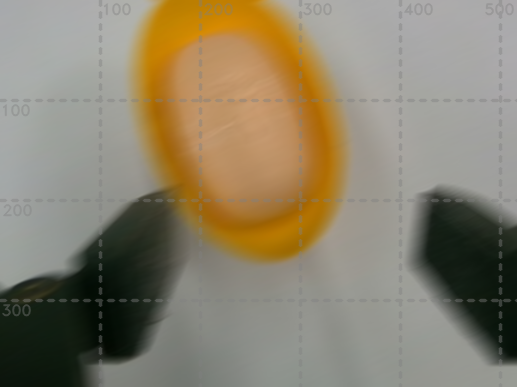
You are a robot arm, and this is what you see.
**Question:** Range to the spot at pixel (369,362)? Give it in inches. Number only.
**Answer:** 6.6

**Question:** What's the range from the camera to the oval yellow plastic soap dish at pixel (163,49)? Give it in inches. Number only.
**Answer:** 6.6

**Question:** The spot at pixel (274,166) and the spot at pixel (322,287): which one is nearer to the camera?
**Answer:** spot at pixel (274,166)

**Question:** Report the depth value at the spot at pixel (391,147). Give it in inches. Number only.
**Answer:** 7.7

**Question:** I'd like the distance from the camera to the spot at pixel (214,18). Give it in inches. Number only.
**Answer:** 6.8

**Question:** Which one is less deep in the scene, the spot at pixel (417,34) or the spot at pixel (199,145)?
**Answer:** spot at pixel (199,145)

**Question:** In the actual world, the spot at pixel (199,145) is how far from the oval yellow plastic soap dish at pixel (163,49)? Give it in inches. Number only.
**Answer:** 2.2

